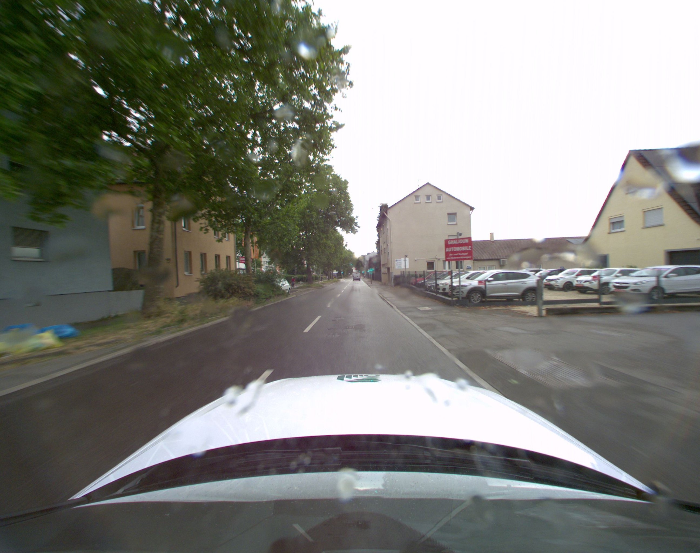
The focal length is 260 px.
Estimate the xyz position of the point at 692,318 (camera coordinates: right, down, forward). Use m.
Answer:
(9.93, 1.25, 7.70)

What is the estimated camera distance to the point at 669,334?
5.92 m

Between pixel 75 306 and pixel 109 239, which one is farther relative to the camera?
pixel 109 239

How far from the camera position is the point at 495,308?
11.1 metres

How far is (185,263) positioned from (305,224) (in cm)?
1694

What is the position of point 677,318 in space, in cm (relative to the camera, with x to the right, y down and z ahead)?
(945, 126, 768)

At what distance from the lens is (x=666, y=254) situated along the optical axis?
59.3ft

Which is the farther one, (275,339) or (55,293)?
(55,293)

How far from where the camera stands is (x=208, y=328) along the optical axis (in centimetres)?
824

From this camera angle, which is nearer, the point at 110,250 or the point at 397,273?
the point at 110,250

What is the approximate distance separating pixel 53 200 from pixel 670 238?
30.6 meters

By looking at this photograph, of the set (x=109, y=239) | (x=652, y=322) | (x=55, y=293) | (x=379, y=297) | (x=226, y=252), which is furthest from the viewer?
(x=226, y=252)

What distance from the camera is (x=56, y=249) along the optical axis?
10.2 meters

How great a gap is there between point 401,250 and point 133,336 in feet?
96.3

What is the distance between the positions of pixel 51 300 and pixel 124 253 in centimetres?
762

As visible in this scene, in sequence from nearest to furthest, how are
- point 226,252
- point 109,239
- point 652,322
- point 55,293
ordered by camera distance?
point 652,322
point 55,293
point 109,239
point 226,252

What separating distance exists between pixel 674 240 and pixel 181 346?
1109 inches

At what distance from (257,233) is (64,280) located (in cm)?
963

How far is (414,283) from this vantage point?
19.9m

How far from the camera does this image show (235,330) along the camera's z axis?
7706 mm

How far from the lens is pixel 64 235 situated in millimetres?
10519

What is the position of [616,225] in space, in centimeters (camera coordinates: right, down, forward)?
(2168, -404, 2167)

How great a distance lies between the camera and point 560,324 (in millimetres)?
7099
